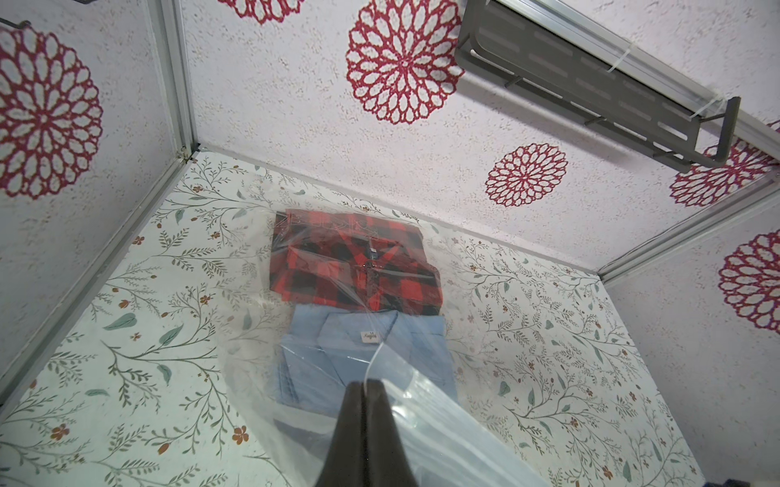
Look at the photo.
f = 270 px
The overall length of the red plaid shirt works out to 32 centimetres.
Straight-line distance, the red plaid shirt @ (347, 261) to the white clip @ (632, 44): 53 centimetres.
The camera is separated from the white clip @ (632, 44) by 40 centimetres.
